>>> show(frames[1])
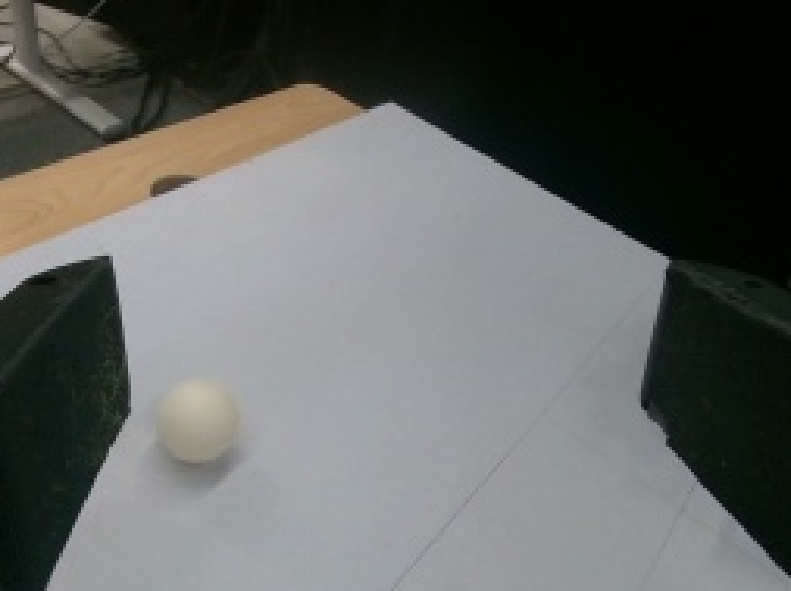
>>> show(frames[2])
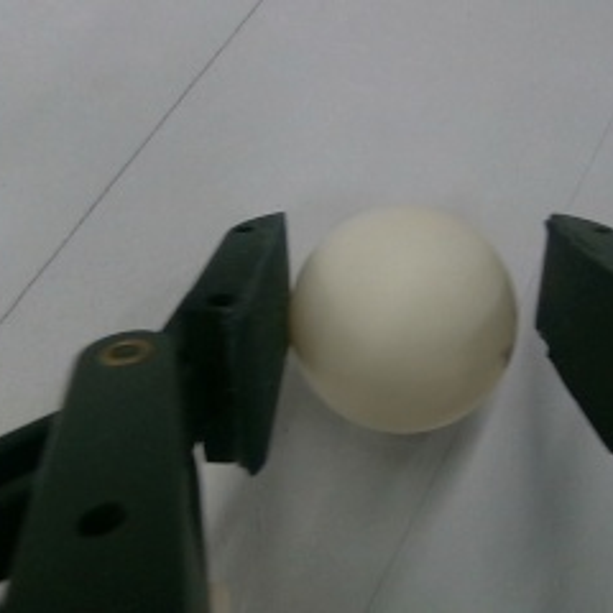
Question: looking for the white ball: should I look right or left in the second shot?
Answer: right

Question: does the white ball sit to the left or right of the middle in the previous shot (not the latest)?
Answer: left

